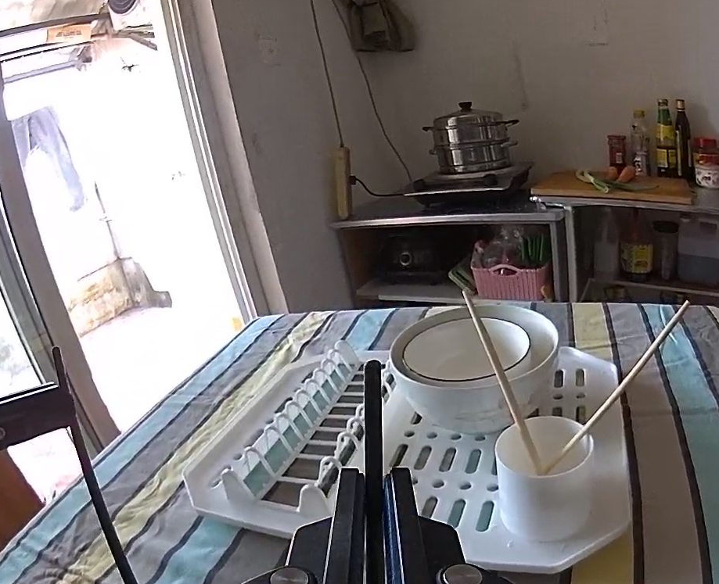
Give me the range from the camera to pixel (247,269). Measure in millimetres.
1422 millimetres.
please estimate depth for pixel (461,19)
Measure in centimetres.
152.5 centimetres.
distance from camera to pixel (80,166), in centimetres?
258.7 centimetres.
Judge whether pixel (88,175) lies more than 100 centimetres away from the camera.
Yes.
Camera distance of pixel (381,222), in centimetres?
146.6 centimetres.
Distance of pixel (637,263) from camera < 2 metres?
Yes.
